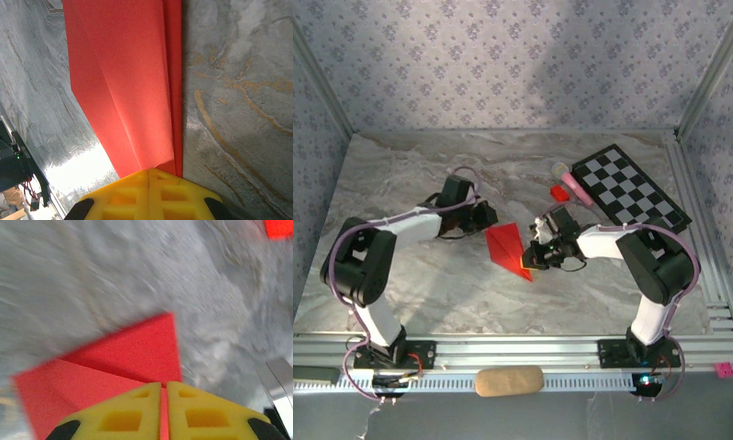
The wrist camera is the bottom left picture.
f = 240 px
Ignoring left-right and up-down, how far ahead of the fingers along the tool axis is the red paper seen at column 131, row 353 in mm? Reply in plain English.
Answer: Close to 51mm.
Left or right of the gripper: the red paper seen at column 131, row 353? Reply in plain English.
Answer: Left, as far as I can tell.
